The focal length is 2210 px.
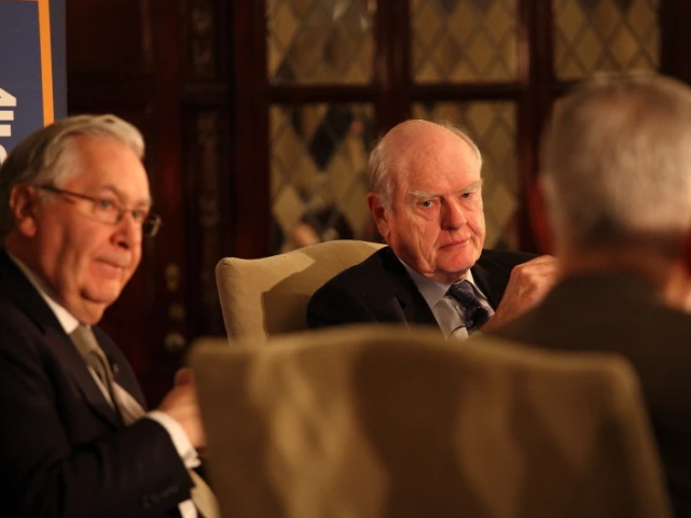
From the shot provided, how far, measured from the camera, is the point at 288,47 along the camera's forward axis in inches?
356

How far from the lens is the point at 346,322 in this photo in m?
4.51

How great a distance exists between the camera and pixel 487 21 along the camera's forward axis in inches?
365

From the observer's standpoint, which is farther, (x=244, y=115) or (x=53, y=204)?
(x=244, y=115)

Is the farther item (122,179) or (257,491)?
(122,179)

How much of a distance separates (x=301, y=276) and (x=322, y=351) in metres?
2.87

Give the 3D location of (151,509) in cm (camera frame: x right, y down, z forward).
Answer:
(-26, 34, 301)

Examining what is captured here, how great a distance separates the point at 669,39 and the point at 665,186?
7.42 meters

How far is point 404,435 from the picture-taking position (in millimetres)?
1901

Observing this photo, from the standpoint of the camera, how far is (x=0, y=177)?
3243 millimetres

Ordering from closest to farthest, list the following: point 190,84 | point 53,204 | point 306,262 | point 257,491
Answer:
point 257,491, point 53,204, point 306,262, point 190,84

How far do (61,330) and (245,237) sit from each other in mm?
5757

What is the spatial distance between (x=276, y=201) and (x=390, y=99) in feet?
2.09

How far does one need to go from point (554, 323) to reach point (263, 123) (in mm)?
6913

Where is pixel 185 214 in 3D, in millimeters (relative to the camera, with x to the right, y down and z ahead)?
(-640, -177, 8893)

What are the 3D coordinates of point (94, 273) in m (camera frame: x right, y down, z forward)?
(-0.36, 0.02, 3.18)

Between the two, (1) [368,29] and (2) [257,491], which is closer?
(2) [257,491]

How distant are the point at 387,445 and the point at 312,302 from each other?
8.83 ft

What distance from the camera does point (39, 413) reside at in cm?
290

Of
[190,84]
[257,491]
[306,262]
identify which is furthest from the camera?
[190,84]

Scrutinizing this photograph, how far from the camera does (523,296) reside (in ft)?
14.0

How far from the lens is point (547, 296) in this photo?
218cm

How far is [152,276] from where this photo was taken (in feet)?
28.4
